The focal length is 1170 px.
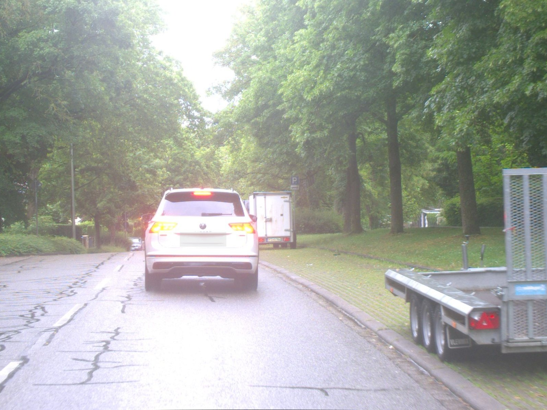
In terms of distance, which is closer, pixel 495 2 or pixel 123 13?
pixel 495 2

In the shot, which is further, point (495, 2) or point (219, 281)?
point (495, 2)

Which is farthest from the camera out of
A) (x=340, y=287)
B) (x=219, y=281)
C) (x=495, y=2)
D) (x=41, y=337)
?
(x=495, y=2)

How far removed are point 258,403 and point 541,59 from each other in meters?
12.6

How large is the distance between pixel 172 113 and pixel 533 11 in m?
32.3

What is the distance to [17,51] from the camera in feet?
147

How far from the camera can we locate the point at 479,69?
2158 cm

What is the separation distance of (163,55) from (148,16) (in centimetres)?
216

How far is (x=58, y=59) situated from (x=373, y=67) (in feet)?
62.2

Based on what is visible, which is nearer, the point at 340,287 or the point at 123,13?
the point at 340,287

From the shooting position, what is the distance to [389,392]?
29.7 feet

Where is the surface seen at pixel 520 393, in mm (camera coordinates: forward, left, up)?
(8744, -1833, -1393)

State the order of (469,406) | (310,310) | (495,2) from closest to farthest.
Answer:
(469,406)
(310,310)
(495,2)

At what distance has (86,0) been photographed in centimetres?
4339

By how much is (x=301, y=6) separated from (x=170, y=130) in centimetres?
1688

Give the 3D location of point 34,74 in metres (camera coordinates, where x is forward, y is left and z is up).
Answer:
(46.95, 9.61, 5.21)

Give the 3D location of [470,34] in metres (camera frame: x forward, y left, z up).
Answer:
(21.68, -3.63, 3.12)

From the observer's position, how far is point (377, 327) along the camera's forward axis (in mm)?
13533

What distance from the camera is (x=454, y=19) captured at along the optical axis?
22.4 m

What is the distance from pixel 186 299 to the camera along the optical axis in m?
17.1

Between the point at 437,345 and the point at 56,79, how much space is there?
129ft

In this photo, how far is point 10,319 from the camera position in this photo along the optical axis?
1461cm

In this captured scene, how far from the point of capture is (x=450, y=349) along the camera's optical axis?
10398 mm
